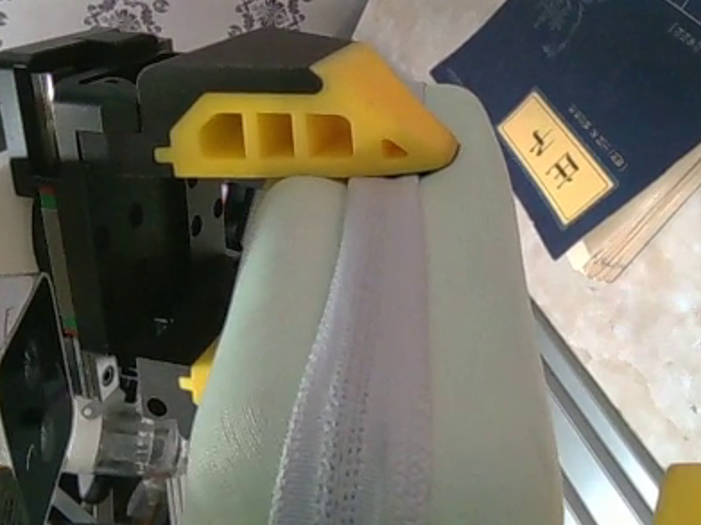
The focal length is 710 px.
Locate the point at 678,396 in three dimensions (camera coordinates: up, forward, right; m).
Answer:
(-0.060, 0.318, 0.146)

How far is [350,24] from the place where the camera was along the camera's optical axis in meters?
0.730

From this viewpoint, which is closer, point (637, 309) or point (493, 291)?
point (493, 291)

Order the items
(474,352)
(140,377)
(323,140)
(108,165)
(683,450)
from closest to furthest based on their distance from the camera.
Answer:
(474,352), (323,140), (108,165), (140,377), (683,450)

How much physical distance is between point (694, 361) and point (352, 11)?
53.1cm

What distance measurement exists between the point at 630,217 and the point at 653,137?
0.039 m

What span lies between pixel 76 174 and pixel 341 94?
2.76 inches

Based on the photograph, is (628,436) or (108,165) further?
(628,436)

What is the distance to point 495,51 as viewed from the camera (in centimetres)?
43.7

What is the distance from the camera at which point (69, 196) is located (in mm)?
161

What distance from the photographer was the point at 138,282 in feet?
0.590

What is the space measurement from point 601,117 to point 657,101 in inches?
1.19

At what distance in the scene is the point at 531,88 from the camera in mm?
405

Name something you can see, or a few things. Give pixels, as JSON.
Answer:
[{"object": "pale green fabric pouch", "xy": [372, 405]}]

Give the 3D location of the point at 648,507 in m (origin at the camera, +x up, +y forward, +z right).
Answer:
(-0.109, 0.318, 0.132)

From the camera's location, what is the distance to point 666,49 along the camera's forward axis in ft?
1.118

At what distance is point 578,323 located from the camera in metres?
0.375

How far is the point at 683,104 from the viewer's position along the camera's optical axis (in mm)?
323
